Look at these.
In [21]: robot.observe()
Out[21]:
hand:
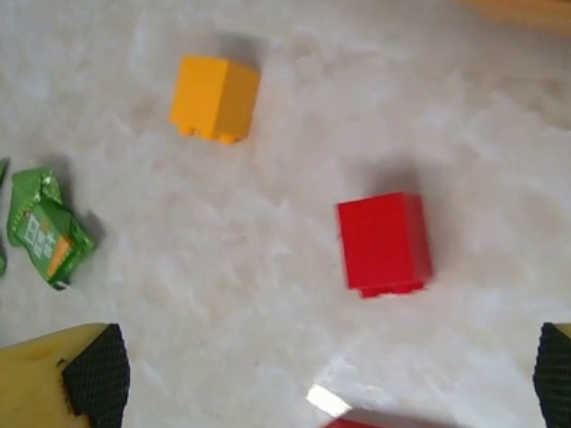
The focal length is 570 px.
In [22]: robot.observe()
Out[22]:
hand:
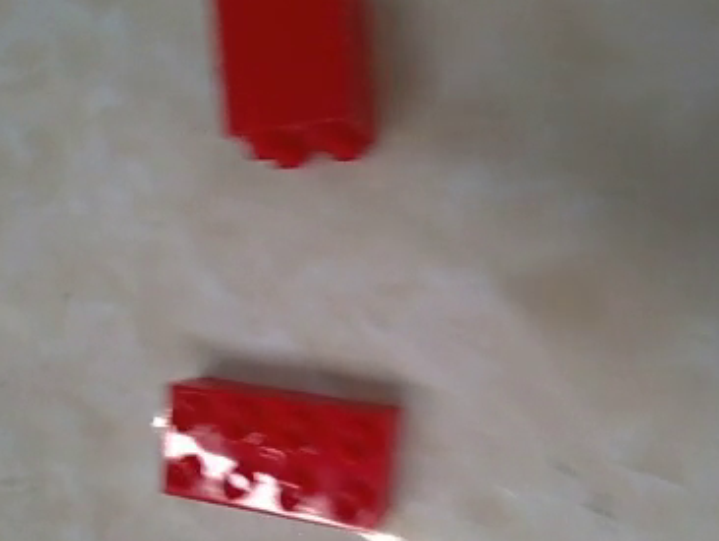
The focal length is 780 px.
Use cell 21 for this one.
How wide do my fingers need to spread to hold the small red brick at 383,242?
My estimate is 4.1 cm.

